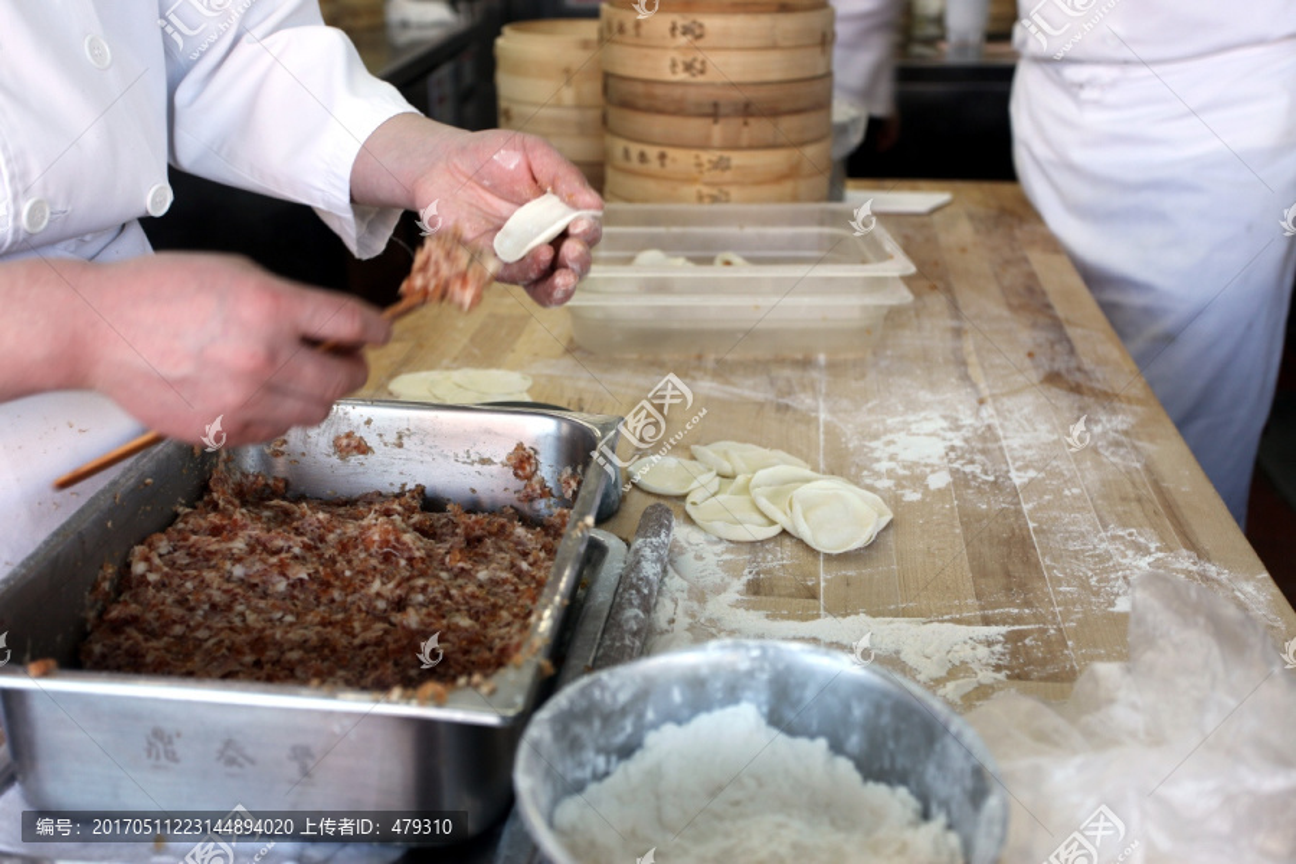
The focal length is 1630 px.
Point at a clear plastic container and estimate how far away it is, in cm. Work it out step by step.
Pixel: (740, 301)
Endpoints: (576, 293), (913, 270)
Apparent size = √((913 − 576)² + (293 − 270)²) = 338 px
Actual size ≈ 28.2 cm
Distance from the camera = focal length × actual size / apparent size = 1630 × 28.2 / 338 = 136.0 cm
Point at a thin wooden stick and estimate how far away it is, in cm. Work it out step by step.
Pixel: (409, 301)
Endpoints: (55, 487), (491, 258)
Apparent size = √((491 − 55)² + (487 − 258)²) = 492 px
Actual size ≈ 32.3 cm
Distance from the camera = focal length × actual size / apparent size = 1630 × 32.3 / 492 = 107.0 cm
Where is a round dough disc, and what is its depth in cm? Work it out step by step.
Pixel: (742, 457)
Endpoints: (693, 454), (808, 465)
Apparent size = √((808 − 693)² + (465 − 454)²) = 116 px
Actual size ≈ 8.5 cm
Distance from the camera = focal length × actual size / apparent size = 1630 × 8.5 / 116 = 119.4 cm
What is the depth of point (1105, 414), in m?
1.26
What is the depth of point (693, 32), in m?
1.48
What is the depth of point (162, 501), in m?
1.01
